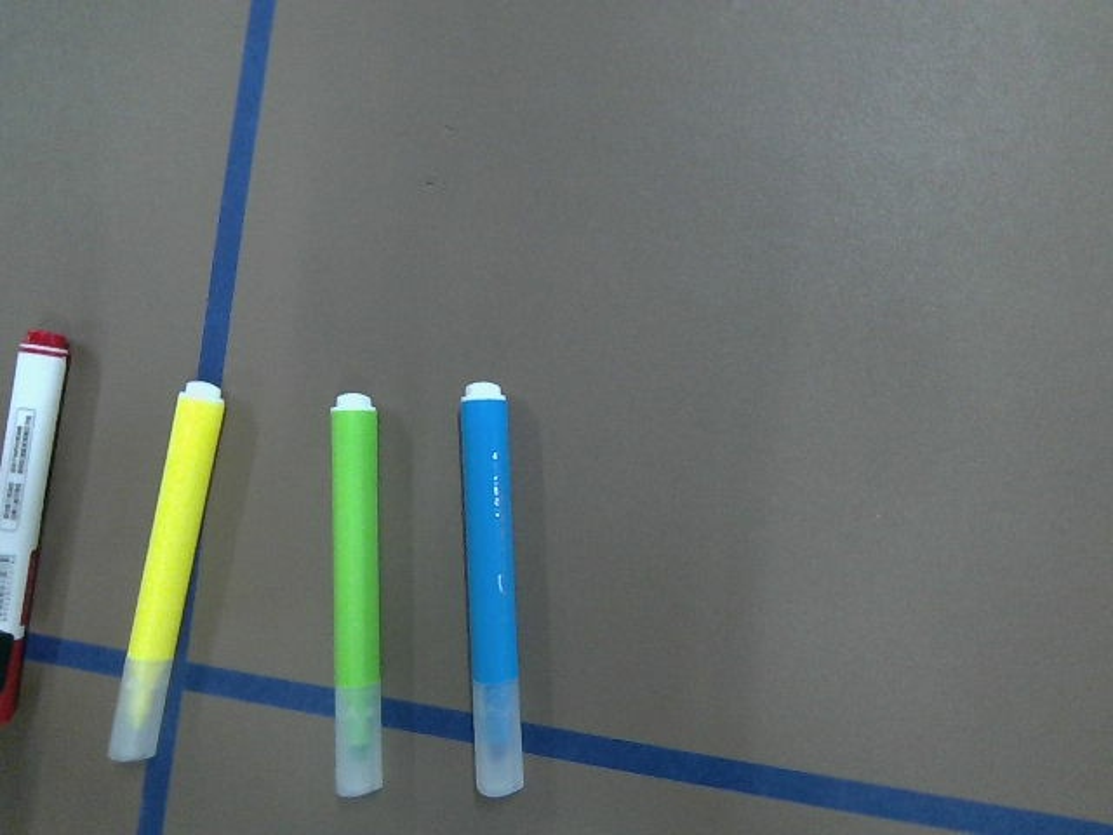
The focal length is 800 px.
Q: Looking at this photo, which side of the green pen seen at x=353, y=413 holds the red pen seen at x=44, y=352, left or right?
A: Left.
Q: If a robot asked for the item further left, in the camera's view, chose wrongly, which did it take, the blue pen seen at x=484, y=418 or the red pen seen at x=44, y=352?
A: The blue pen.
